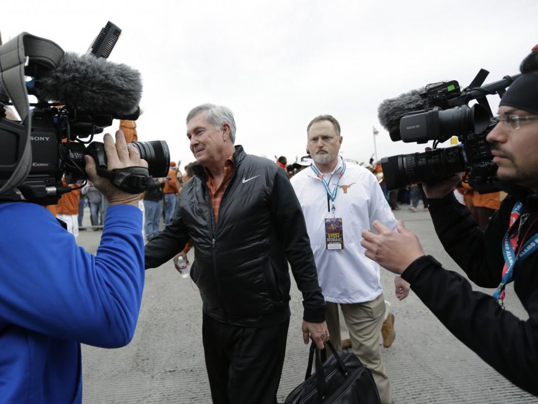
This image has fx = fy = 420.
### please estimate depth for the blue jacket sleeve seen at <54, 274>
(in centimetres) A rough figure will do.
The blue jacket sleeve seen at <54, 274> lies at roughly 68 cm from the camera.

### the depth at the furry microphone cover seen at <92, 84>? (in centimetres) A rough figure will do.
The furry microphone cover seen at <92, 84> is at a depth of 78 cm.

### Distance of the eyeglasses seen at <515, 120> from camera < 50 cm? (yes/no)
no

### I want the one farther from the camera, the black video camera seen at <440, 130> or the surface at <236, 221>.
From the camera's viewpoint, the farther of the black video camera seen at <440, 130> and the surface at <236, 221> is the surface at <236, 221>.

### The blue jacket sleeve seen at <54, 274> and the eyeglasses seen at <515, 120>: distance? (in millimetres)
The blue jacket sleeve seen at <54, 274> and the eyeglasses seen at <515, 120> sit about 878 mm from each other.

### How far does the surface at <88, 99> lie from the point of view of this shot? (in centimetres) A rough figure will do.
The distance between the lens and the surface at <88, 99> is 79 cm.

